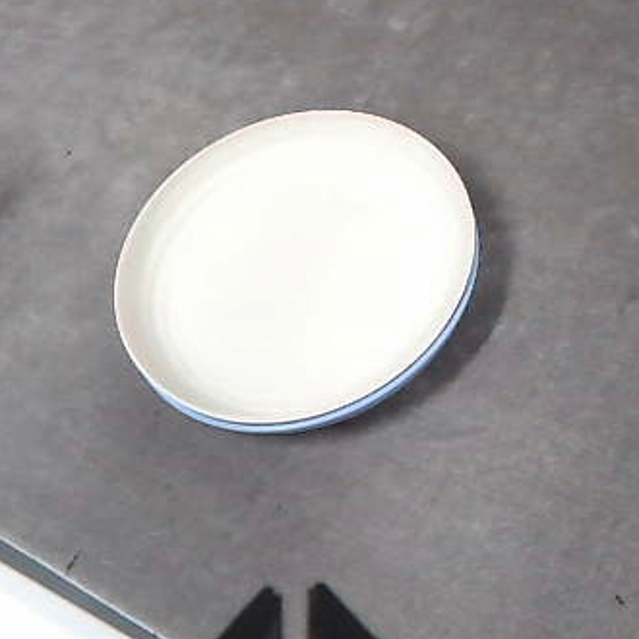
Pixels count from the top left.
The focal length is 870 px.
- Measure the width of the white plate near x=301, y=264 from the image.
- 0.202m
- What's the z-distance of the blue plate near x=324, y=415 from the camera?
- 0.429m
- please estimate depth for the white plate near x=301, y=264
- 0.501m
